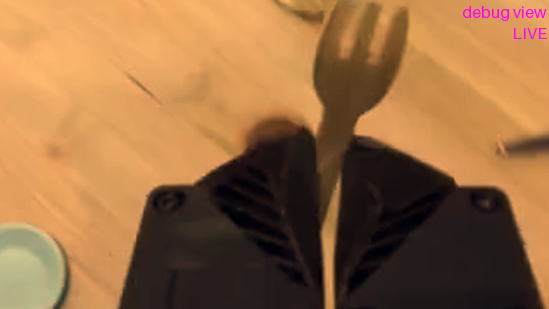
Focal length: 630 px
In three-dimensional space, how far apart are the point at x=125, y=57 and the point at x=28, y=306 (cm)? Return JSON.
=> {"answer_cm": 20.7}
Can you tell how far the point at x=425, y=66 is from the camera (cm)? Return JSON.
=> {"answer_cm": 55.0}
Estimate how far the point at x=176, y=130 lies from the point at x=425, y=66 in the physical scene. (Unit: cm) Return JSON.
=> {"answer_cm": 22.3}
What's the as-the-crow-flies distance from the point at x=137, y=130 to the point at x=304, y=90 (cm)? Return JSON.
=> {"answer_cm": 14.2}
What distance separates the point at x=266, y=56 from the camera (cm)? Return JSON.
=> {"answer_cm": 54.7}
